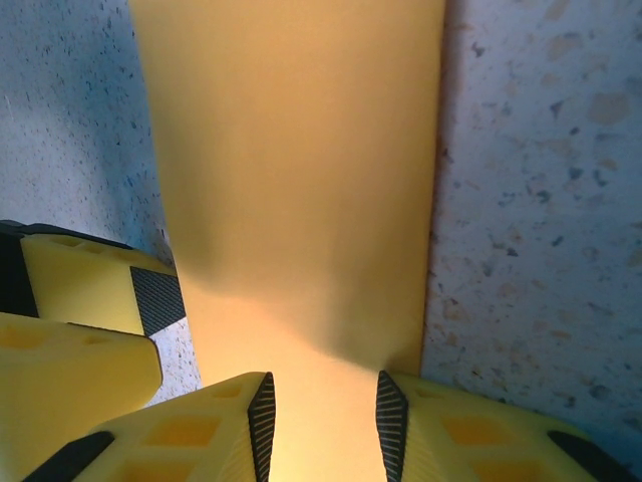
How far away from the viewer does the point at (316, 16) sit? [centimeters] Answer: 7.6
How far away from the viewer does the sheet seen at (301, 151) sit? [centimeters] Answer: 8.9
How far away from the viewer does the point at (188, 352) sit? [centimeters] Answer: 17.2
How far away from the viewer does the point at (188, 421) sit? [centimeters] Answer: 6.7
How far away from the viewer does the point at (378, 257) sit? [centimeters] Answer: 8.3
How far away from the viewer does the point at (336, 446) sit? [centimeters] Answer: 11.2
